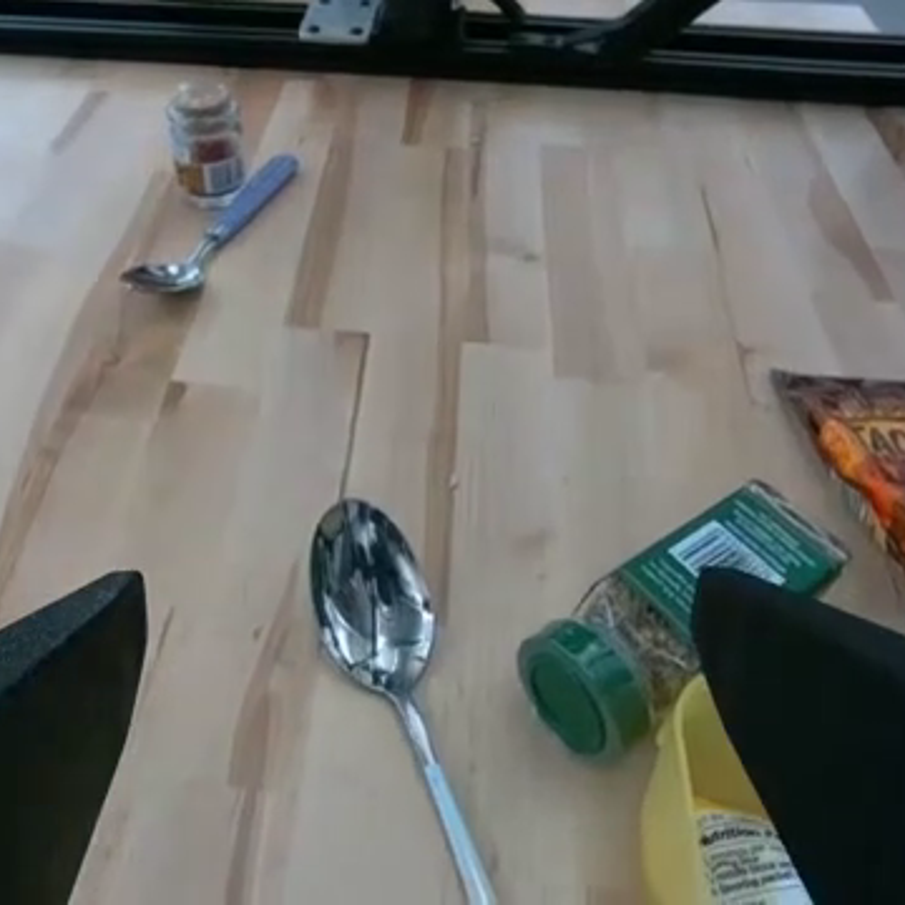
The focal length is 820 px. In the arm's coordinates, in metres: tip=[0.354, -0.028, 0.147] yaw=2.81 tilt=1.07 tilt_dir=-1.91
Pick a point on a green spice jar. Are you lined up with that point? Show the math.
Green spice jar: pixel (609, 662)
Going straight down, the gripper lands: below the picture
Offset right in the picture ~ 0.069 m
Offset up in the picture ~ 0.055 m
Picture right, in the arm's axes = (cos(yaw), sin(yaw)) = (cos(2.81), sin(2.81)) = (-0.946, 0.326)
Picture up, in the arm's axes = (-sin(yaw), cos(yaw)) = (-0.326, -0.946)
Move = offset right * picture right + offset up * picture up = 0.069 * (-0.946, 0.326) + 0.055 * (-0.326, -0.946) = (-0.083, -0.030) m
New position = tip + move = (0.354, -0.028) + (-0.083, -0.030) = (0.271, -0.058) m
Length of the move = sqrt((-0.083)**2 + (-0.030)**2) = 0.088 m
Lined up (within 0.02 m)? 0.088 >= 0.02, so no
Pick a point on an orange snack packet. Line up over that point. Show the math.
Orange snack packet: pixel (901, 448)
Going straight down, the gripper lands: below the picture
Offset right in the picture ~ 0.220 m
Offset up in the picture ~ 0.166 m
Picture right, in the arm's axes = (cos(yaw), sin(yaw)) = (cos(2.81), sin(2.81)) = (-0.946, 0.326)
Picture up, in the arm's axes = (-sin(yaw), cos(yaw)) = (-0.326, -0.946)
Move = offset right * picture right + offset up * picture up = 0.220 * (-0.946, 0.326) + 0.166 * (-0.326, -0.946) = (-0.262, -0.085) m
New position = tip + move = (0.354, -0.028) + (-0.262, -0.085) = (0.092, -0.113) m
Length of the move = sqrt((-0.262)**2 + (-0.085)**2) = 0.275 m
Lined up already (within 0.02 m)? 0.275 >= 0.02, so no
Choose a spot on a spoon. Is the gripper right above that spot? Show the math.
Spoon: pixel (152, 277)
Going straight down, the gripper lands: below the picture
Offset right in the picture ~ -0.104 m
Offset up in the picture ~ 0.274 m
Picture right, in the arm's axes = (cos(yaw), sin(yaw)) = (cos(2.81), sin(2.81)) = (-0.946, 0.326)
Picture up, in the arm's axes = (-sin(yaw), cos(yaw)) = (-0.326, -0.946)
Move = offset right * picture right + offset up * picture up = -0.104 * (-0.946, 0.326) + 0.274 * (-0.326, -0.946) = (0.009, -0.293) m
New position = tip + move = (0.354, -0.028) + (0.009, -0.293) = (0.363, -0.321) m
Length of the move = sqrt(0.009**2 + (-0.293)**2) = 0.293 m
Lined up (within 0.02 m)? 0.293 >= 0.02, so no
